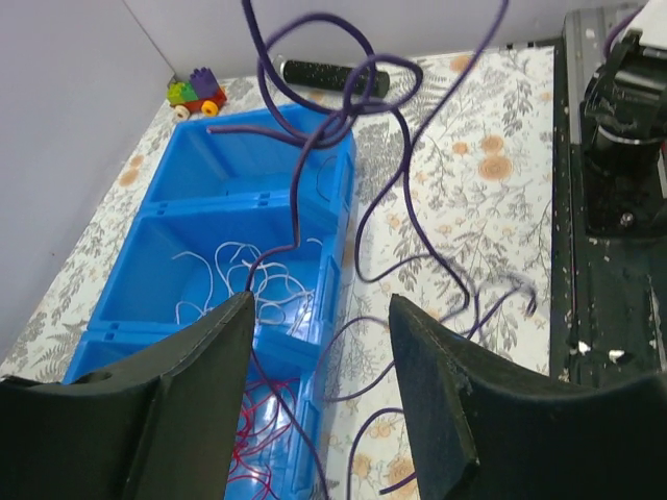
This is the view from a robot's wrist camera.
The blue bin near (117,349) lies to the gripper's left.
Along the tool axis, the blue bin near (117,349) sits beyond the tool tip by 11 centimeters.
